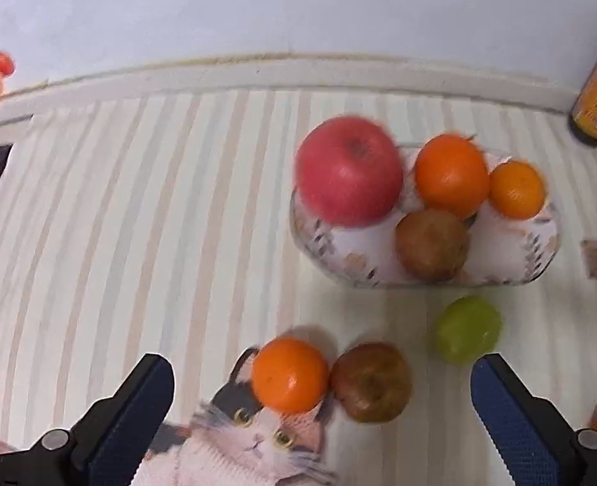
how far between the small orange at (290, 374) and the surface at (562, 376)
In centimetres, please. Roughly is fine. Digits only. 27
Let me know the depth of the brown fruit at (372, 382). In centimetres, please. Roughly is fine. Digits only. 27
The counter at (113, 220) vs the brownish pear at (431, 244), which is nearer the lens? brownish pear
For this image, determine the depth of the surface at (562, 376). In centimetres, please. Roughly is fine. Digits only. 30
Which is closer: the small orange at (290, 374), the surface at (548, 86)? small orange at (290, 374)
So how much further back is the surface at (180, 171) than the floral plate at (516, 252), then in centimetres? Roughly is fine. Digits only. 8
